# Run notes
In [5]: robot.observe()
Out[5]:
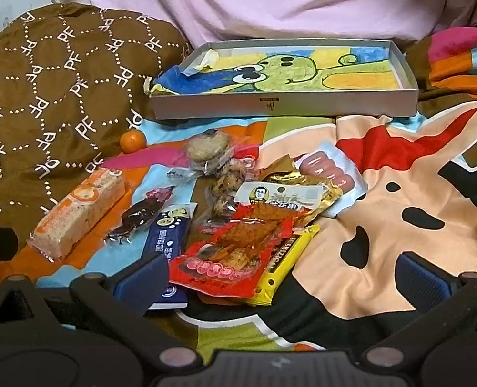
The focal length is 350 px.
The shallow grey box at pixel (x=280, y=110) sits 16.8 inches from the camera.
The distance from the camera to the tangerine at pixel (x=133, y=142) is 17.8 inches.
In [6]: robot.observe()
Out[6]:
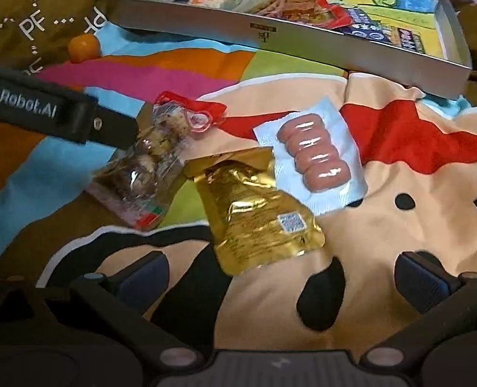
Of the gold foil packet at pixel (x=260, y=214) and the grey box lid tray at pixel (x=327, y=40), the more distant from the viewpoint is the grey box lid tray.
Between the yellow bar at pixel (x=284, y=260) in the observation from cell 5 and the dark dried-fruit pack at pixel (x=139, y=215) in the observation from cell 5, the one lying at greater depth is the dark dried-fruit pack.
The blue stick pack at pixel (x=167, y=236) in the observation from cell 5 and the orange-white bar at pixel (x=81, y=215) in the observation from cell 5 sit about 3.7 inches from each other.
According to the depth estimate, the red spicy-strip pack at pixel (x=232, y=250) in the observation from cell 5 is 10.6 inches from the camera.
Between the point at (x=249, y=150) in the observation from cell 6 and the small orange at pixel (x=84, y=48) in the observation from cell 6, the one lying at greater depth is the small orange at pixel (x=84, y=48) in the observation from cell 6.
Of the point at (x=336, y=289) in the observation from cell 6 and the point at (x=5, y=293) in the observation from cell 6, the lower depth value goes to the point at (x=5, y=293) in the observation from cell 6.
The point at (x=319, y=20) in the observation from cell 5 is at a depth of 23.1 inches.
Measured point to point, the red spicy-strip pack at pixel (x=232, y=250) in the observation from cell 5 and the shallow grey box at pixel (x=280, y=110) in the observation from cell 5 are 8.8 inches apart.
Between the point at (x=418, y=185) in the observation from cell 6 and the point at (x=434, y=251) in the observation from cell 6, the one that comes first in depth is the point at (x=434, y=251) in the observation from cell 6.
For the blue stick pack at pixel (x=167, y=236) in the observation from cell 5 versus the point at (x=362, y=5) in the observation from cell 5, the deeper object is the point at (x=362, y=5) in the observation from cell 5.
